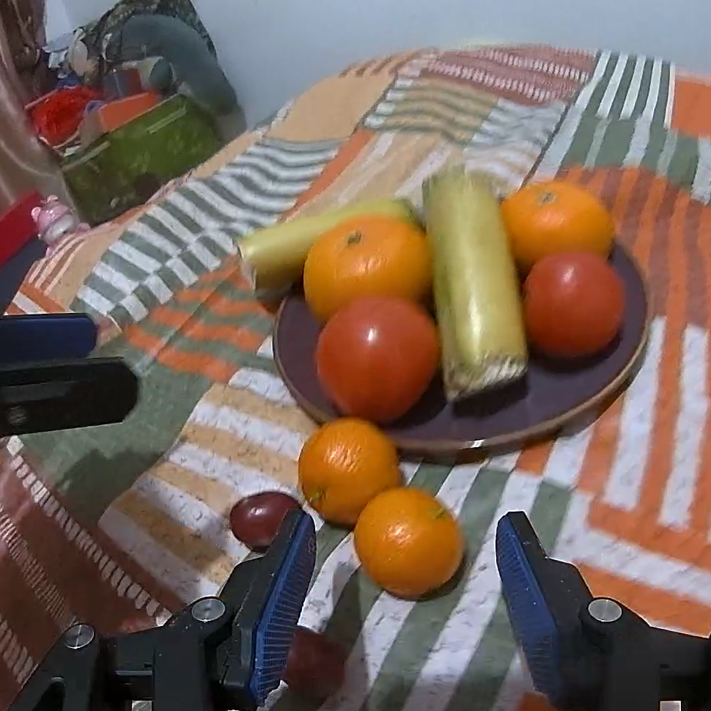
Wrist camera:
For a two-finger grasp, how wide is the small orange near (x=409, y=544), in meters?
0.034 m
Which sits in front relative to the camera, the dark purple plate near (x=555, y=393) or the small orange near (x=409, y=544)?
the small orange
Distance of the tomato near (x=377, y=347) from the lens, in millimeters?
163 mm
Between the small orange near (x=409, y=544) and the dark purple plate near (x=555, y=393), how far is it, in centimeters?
9.0 cm
